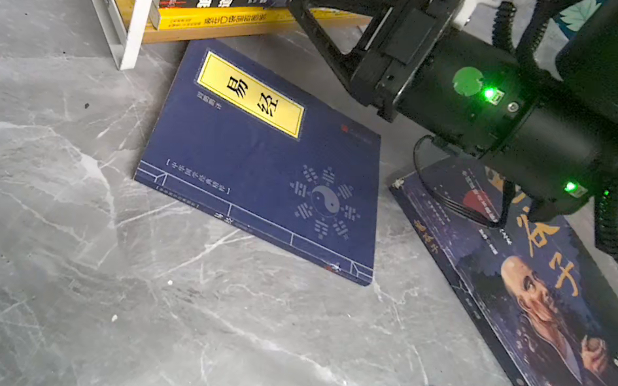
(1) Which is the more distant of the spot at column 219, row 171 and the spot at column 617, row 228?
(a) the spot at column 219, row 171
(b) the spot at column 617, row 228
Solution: a
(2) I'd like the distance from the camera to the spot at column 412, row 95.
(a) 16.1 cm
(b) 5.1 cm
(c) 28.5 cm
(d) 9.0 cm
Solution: c
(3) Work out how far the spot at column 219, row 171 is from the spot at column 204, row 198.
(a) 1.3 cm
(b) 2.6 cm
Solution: b
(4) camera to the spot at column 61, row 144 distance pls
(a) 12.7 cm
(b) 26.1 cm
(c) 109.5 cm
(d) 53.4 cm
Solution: b
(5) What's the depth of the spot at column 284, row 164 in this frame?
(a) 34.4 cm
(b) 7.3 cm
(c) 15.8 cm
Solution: a
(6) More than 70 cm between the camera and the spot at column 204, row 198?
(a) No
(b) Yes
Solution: a
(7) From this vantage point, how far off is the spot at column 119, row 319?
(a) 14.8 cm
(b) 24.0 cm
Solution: b
